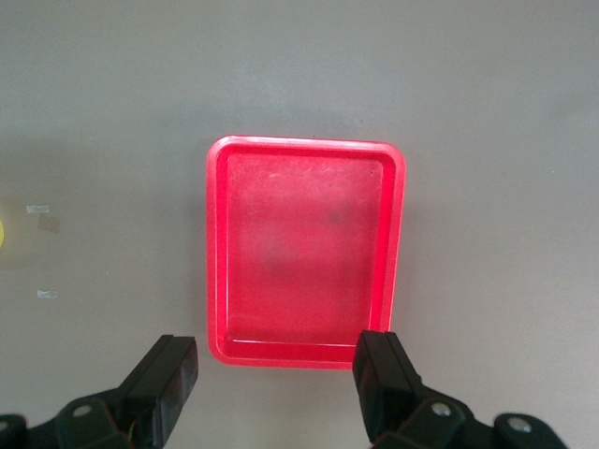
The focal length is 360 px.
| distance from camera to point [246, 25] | 47.1 centimeters. |
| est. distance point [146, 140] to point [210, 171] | 10.7 centimeters. |
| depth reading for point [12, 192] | 51.5 centimeters. |
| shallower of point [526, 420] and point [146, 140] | Point [526, 420]. |
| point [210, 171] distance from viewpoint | 48.0 centimeters. |
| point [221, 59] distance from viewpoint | 47.9 centimeters. |
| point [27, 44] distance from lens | 47.6 centimeters. |
